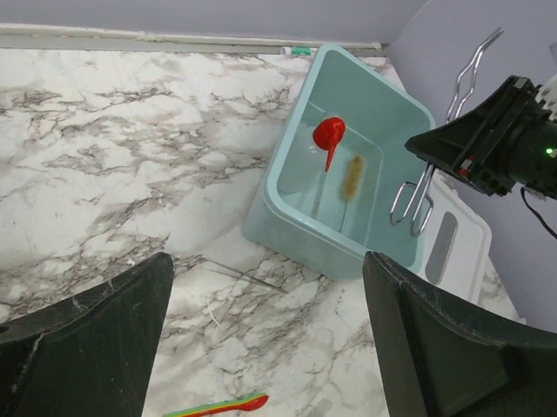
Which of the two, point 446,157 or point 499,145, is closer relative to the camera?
point 499,145

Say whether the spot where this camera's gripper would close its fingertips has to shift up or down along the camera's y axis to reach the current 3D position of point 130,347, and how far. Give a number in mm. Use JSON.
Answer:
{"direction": "down", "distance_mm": 19}

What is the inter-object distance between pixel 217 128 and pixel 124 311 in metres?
0.491

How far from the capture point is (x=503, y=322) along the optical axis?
3.07 inches

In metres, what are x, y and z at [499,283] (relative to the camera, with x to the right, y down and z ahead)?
(0.436, 0.148, 0.723)

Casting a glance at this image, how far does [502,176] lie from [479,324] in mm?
323

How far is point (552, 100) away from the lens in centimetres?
32.8

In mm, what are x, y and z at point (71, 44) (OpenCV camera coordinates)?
(-281, -223, 516)

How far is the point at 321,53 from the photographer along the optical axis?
510 mm

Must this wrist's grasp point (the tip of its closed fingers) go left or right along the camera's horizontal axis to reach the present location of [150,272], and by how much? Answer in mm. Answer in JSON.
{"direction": "left", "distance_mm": 38}

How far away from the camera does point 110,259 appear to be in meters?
0.434

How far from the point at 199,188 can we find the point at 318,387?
12.12 inches

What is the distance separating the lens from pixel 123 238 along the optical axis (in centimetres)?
44.9

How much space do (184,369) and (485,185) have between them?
1.221 ft

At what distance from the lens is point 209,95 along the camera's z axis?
584 millimetres

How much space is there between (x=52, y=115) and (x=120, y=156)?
3.63 inches

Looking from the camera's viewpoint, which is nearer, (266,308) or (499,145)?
(499,145)

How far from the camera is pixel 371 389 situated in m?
0.516

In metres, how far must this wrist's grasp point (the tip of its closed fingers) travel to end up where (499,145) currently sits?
0.279

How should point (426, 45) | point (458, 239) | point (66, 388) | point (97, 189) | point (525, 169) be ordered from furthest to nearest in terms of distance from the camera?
point (426, 45), point (458, 239), point (97, 189), point (525, 169), point (66, 388)

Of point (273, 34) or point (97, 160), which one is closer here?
point (97, 160)

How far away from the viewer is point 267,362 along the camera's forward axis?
1.534ft

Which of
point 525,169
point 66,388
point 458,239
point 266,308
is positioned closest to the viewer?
point 66,388

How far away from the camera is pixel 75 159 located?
459 millimetres

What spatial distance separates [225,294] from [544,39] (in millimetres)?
667

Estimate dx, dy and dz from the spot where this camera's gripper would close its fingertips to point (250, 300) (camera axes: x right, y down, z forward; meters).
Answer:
(-0.033, 0.099, 0.340)

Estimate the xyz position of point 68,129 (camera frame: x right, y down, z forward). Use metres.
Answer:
(-0.260, -0.097, 0.469)
